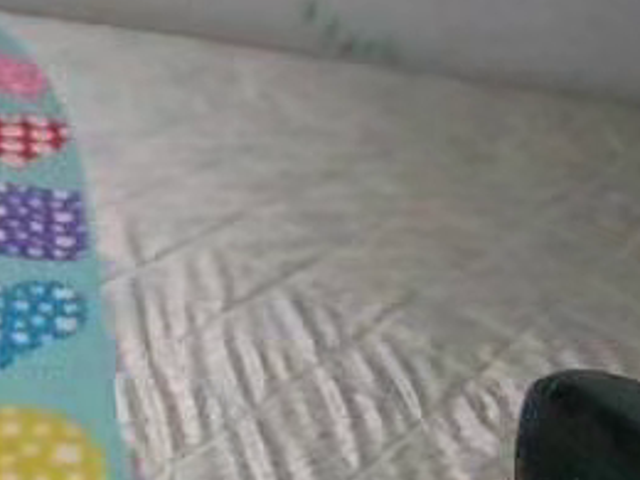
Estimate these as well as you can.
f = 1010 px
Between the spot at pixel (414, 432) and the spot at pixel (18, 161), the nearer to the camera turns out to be the spot at pixel (414, 432).
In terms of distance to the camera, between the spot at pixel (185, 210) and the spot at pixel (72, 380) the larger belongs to the spot at pixel (185, 210).
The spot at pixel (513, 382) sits 0.840 meters from the camera.
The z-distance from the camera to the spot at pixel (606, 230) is 1.185 meters.
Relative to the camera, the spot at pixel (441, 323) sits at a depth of 0.895 meters.
